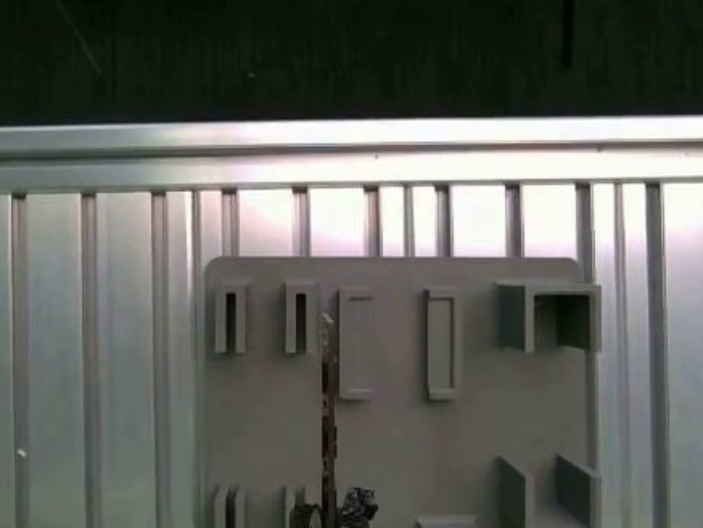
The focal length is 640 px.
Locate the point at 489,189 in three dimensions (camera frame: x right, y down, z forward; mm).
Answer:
(77, -42, 367)

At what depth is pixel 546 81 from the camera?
1205mm

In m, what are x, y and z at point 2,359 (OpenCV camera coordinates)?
(-0.195, 0.054, 0.336)

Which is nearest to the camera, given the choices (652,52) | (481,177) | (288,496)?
(288,496)

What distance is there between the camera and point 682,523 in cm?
37.3

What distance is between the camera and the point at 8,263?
1.110 feet

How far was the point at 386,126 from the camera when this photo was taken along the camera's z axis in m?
0.360

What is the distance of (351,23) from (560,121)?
891mm

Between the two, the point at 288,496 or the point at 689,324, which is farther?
the point at 689,324

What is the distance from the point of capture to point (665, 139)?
1.228 ft

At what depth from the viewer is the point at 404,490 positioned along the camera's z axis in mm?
352

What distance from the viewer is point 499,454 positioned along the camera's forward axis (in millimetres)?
357

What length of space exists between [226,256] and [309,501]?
14.0 cm

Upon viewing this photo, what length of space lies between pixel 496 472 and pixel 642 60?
1098 millimetres

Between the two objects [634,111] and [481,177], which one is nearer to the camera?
[481,177]

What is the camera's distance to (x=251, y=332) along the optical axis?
34.5cm

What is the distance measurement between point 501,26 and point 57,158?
1034 millimetres

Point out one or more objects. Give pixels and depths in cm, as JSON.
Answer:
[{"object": "floor", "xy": [258, 0], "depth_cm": 115.9}]
